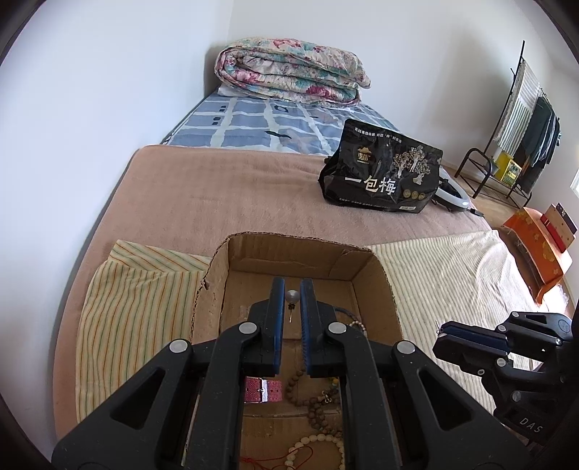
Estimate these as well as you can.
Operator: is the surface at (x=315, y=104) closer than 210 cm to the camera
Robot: yep
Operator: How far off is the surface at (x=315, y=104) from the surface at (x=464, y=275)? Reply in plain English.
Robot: ~97.5 cm
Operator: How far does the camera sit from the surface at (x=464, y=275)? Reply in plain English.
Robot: The depth is 32.0 cm.
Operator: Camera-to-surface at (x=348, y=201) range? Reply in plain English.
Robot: About 39.3 cm from the camera.
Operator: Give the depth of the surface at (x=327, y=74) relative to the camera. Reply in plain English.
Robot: 85.6 cm from the camera.
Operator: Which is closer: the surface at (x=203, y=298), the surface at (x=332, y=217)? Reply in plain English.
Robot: The nearer one is the surface at (x=203, y=298).
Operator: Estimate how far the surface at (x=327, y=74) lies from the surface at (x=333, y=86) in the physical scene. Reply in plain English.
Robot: Estimated: 8.5 cm.
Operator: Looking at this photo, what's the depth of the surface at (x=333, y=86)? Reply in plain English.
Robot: It's roughly 92.6 cm from the lens.
